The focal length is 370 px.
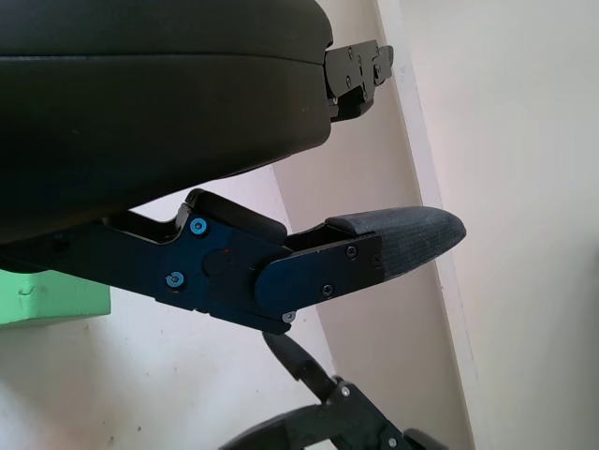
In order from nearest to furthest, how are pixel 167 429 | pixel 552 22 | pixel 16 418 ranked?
pixel 16 418 < pixel 167 429 < pixel 552 22

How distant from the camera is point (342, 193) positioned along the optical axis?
67.0 centimetres

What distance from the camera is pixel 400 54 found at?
61.1cm

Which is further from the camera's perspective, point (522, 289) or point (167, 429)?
point (522, 289)

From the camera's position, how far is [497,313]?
763 millimetres

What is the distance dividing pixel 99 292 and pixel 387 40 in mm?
596

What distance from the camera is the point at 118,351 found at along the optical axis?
22.5cm

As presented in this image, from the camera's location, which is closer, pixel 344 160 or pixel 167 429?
pixel 167 429

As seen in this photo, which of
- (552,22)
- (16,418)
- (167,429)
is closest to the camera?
(16,418)

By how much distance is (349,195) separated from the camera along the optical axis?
26.35 inches

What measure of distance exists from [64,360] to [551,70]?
77.7 centimetres

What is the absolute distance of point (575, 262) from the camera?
72.0 centimetres

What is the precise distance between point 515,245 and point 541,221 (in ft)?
0.210

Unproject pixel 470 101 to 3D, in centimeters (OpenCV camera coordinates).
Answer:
(30.5, -21.2, 64.8)

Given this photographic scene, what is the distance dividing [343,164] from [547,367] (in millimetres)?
632

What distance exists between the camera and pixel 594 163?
662 millimetres

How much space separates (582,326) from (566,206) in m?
0.270

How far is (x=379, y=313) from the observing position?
71.5 cm

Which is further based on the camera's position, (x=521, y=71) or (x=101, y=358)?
(x=521, y=71)

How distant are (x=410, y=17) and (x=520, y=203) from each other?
1.303 feet

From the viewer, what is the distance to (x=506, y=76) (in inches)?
24.82

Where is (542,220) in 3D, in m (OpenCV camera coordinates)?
(0.468, -0.001, 0.700)

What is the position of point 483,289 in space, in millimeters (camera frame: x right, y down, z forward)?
(379, 139, 750)
